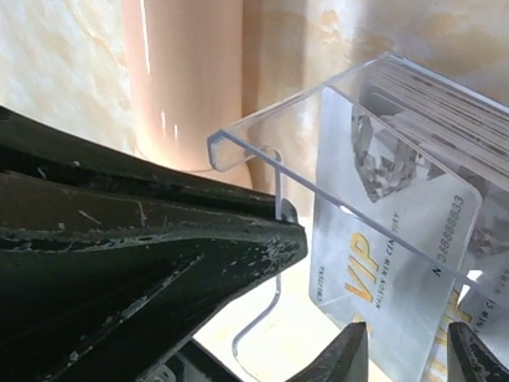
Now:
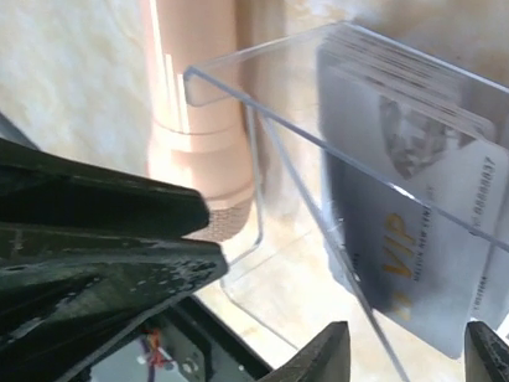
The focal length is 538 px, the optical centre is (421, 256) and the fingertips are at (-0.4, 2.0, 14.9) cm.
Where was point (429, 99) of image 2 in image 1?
out of view
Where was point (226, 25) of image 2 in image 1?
[233, 45]
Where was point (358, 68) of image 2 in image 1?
[420, 122]
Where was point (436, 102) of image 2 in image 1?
out of view
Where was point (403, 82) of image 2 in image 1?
[478, 145]
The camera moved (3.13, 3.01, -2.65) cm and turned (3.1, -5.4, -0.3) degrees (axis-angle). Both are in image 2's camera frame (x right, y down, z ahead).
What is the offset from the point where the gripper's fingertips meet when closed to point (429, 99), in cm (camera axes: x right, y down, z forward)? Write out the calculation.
Same point in image 1: out of view, so can't triangulate
Estimated depth: about 14.8 cm
Right of the camera = (x - centre x) * depth / focal length = (429 - 421) * 14.8 / 538 = 0.2 cm
Down from the camera = (y - centre y) * depth / focal length = (99 - 256) * 14.8 / 538 = -4.3 cm
From the fingertips = (right, down, depth) - fingertips = (0.2, -4.3, 14.8) - (-0.4, 2.0, 14.9) = (0.6, -6.3, -0.1) cm
Is that point where the fingertips would close? no
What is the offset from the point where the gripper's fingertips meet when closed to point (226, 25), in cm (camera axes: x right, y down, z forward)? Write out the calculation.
Same point in image 1: (233, 45)
Lens distortion: small
Without the rotation = (233, 45) rotated by (-3.1, 5.4, 0.3) degrees = (292, 82)
Disparity in x = 292 - 226 = 66 px
Pixels from centre = 292 - 421 = -129 px
Depth = (focal length * move right - pixels from centre * move ahead) / disparity = (538 * 3.13 - (-129) * (-2.65)) / 66 = (1683.94 - 341.85) / 66 = 1342.09 / 66 = 20.3 cm
Right of the camera: about -7.5 cm
Down from the camera: about -8.8 cm
From the fingertips = (right, down, depth) - fingertips = (-7.5, -8.8, 20.3) - (-0.4, 2.0, 14.9) = (-7.1, -10.8, 5.4) cm
Is that point where the fingertips would close? no
